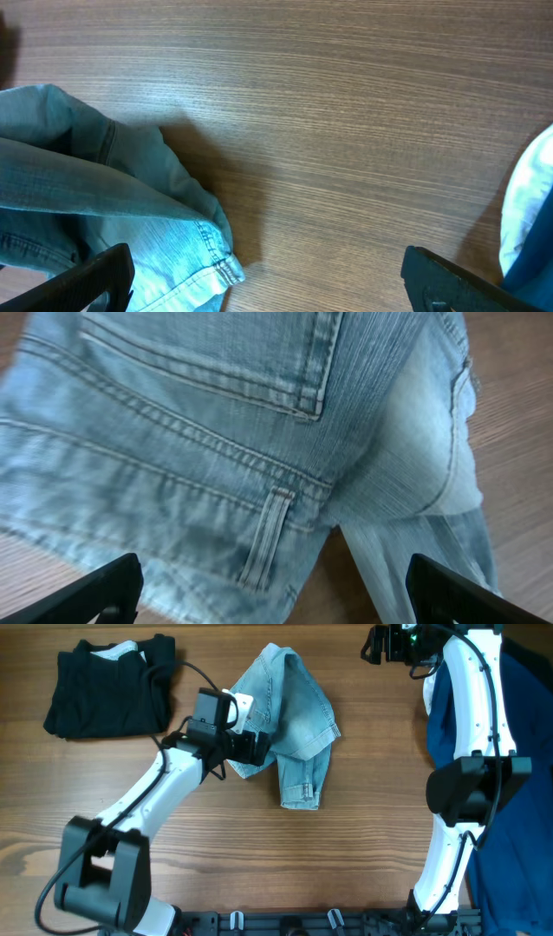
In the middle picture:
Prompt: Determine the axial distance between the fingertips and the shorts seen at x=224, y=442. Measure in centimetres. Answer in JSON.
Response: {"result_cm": 10.4}

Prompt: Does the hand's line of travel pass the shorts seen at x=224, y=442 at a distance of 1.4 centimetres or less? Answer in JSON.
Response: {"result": false}

